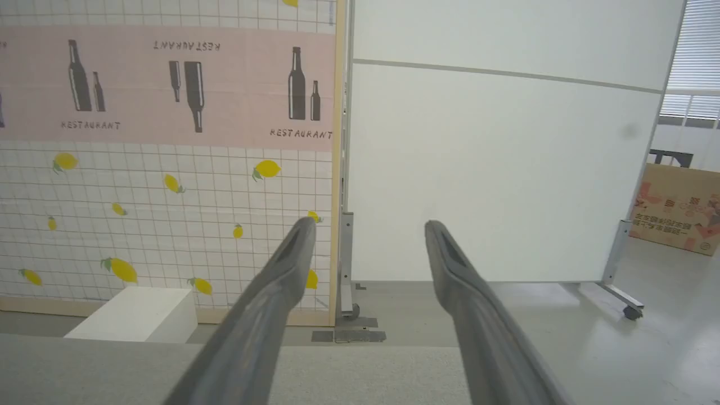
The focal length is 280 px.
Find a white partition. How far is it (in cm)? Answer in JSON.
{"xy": [495, 169], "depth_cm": 103.2}
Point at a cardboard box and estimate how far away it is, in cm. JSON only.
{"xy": [677, 207], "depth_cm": 159.3}
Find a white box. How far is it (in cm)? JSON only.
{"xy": [135, 315], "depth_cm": 78.4}
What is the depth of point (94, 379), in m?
0.35
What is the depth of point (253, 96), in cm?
76.4
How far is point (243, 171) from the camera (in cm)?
81.8
